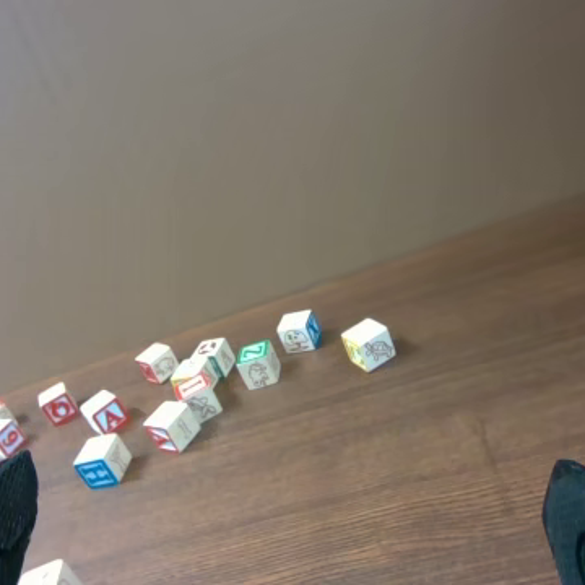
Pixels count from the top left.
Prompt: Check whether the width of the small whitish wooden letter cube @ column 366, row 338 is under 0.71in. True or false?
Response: False.

